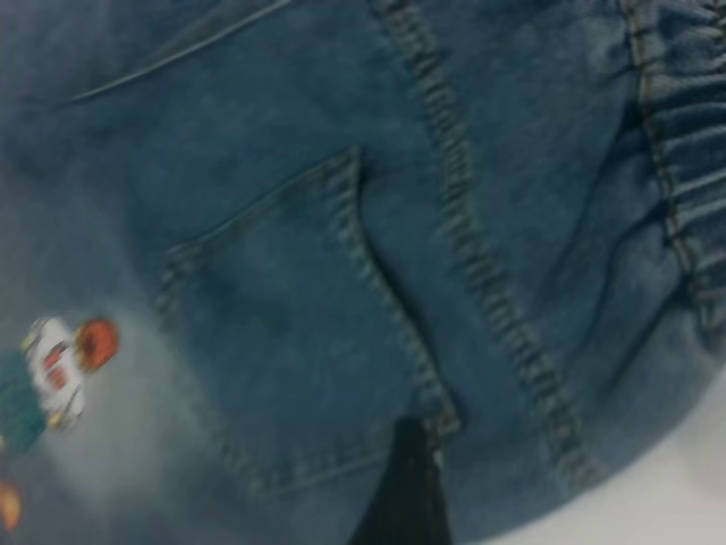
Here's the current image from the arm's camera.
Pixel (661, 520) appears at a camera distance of 22.6 cm.
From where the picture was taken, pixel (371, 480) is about 26.9 cm away.
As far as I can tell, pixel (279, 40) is 25.8 cm from the camera.
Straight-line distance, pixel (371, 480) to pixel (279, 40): 17.1 cm.
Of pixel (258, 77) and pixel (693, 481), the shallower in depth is pixel (693, 481).
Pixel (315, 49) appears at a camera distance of 25.2 cm.
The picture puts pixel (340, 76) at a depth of 25.1 cm.
